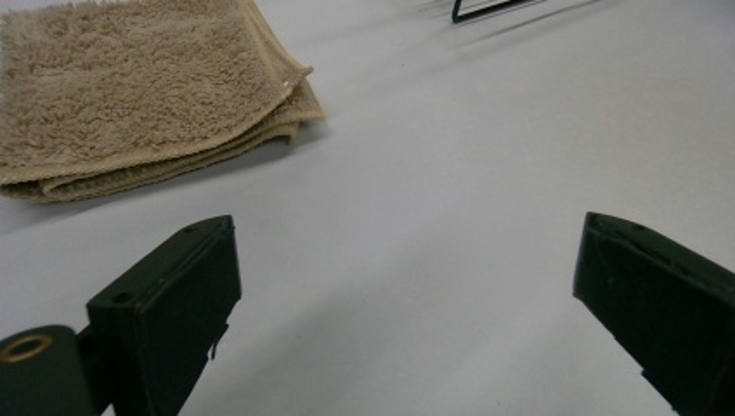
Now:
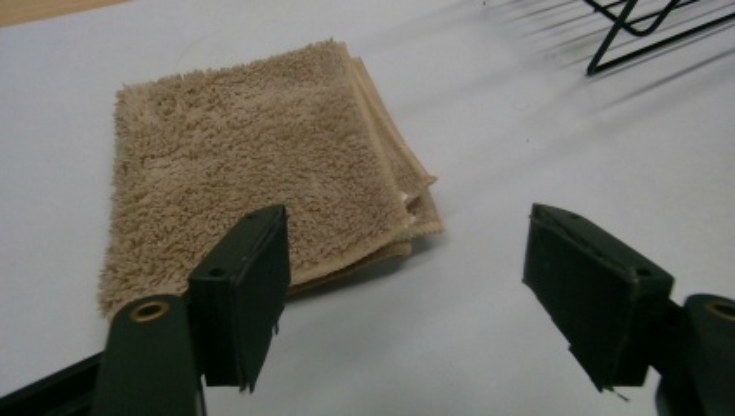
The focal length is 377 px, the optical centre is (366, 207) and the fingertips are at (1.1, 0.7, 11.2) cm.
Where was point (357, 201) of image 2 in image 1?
[246, 95]
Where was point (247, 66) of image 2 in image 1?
[142, 1]
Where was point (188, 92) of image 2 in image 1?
[80, 18]
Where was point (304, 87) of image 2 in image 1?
[198, 19]
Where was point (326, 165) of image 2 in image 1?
[218, 72]
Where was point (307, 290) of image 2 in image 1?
[199, 161]
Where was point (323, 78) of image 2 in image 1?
[217, 13]
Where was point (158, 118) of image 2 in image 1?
[48, 37]
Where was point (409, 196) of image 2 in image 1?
[290, 83]
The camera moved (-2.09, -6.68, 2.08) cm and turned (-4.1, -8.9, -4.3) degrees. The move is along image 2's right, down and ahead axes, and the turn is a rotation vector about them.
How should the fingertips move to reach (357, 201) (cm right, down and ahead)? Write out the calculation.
Same point in image 1: (246, 95)
Lens distortion: small
Corrected for the turn = (246, 95) rotated by (4.1, 8.9, 4.3) degrees = (315, 63)
Disparity in y = 63 - 201 = -138 px
Pixels from centre = 63 - 207 = -144 px
Depth = (focal length · move down - pixels from centre · move ahead) / disparity = (377 · (-6.68) - (-144) · 2.08) / (-138) = (-2518.36 - (-299.52)) / (-138) = -2218.84 / (-138) = 16.1 cm
Right of the camera = (x - centre x) · depth / focal length = (357 - 366) · 16.1 / 377 = -0.4 cm
Down from the camera = (y - centre y) · depth / focal length = (201 - 207) · 16.1 / 377 = -0.3 cm
From the fingertips = (right, down, depth) - fingertips = (-0.4, -0.3, 16.1) - (1.1, 0.7, 11.2) = (-1.5, -1.0, 4.9) cm
Would the fingertips close on that exact spot? no
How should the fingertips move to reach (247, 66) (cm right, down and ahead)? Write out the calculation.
Same point in image 1: (142, 1)
Lens distortion: small
Corrected for the turn = (142, 1) rotated by (4.1, 8.9, 4.3) degrees = (224, -32)
Disparity in y = -32 - 66 = -98 px
Pixels from centre = -32 - 207 = -239 px
Depth = (focal length · move down - pixels from centre · move ahead) / disparity = (377 · (-6.68) - (-239) · 2.08) / (-98) = (-2518.36 - (-497.12)) / (-98) = -2021.24 / (-98) = 20.6 cm
Right of the camera = (x - centre x) · depth / focal length = (247 - 366) · 20.6 / 377 = -6.5 cm
Down from the camera = (y - centre y) · depth / focal length = (66 - 207) · 20.6 / 377 = -7.7 cm
From the fingertips = (right, down, depth) - fingertips = (-6.5, -7.7, 20.6) - (1.1, 0.7, 11.2) = (-7.6, -8.4, 9.4) cm
Would the fingertips close on that exact spot? no
